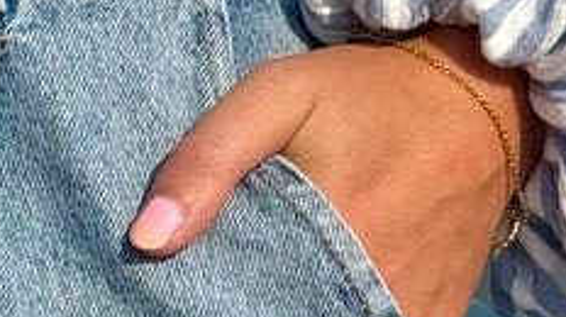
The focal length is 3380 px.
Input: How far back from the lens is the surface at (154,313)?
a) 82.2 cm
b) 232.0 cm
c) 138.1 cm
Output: a
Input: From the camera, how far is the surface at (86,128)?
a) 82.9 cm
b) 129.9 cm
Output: a
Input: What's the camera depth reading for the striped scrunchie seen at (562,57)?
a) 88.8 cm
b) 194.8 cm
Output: a
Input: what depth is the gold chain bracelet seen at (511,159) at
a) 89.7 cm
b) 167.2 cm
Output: a
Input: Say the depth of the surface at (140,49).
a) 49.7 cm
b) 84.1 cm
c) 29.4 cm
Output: b
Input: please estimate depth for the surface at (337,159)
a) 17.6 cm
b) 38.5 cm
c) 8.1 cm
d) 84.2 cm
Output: d
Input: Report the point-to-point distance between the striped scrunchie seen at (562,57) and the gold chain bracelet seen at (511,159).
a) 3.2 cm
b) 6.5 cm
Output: a
